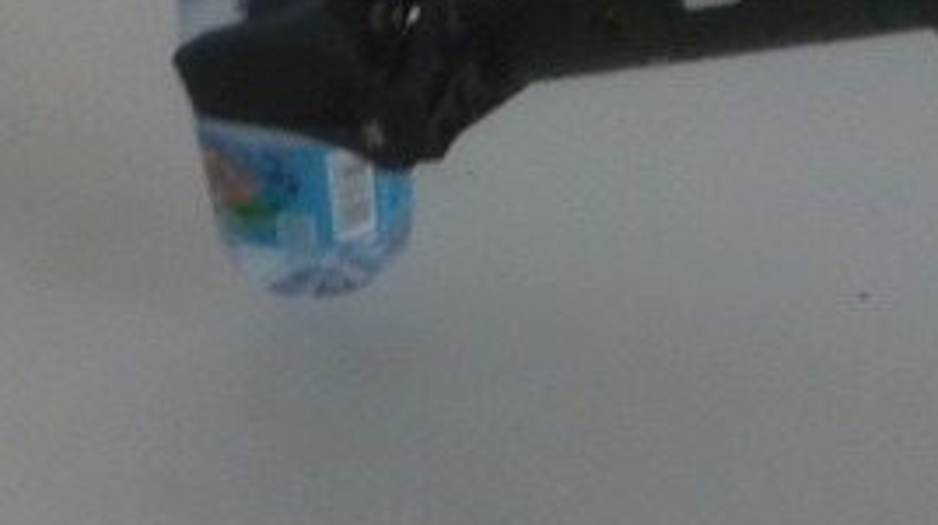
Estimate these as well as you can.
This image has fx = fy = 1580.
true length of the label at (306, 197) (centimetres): 5.6
